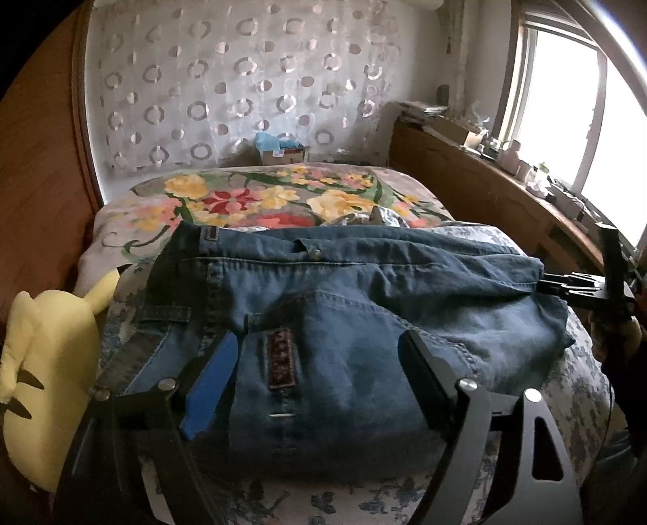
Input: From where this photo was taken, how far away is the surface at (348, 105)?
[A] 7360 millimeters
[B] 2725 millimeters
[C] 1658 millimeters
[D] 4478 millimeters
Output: C
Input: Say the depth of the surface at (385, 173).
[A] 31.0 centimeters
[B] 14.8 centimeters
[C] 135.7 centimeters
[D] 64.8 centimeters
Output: C
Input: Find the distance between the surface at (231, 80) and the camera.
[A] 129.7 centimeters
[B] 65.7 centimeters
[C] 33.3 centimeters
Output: A
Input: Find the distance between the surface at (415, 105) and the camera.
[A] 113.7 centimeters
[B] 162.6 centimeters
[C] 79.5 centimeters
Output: B
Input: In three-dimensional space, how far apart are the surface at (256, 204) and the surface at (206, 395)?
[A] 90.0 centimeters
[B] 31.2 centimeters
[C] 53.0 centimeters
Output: A
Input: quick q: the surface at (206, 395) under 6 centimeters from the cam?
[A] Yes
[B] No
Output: B
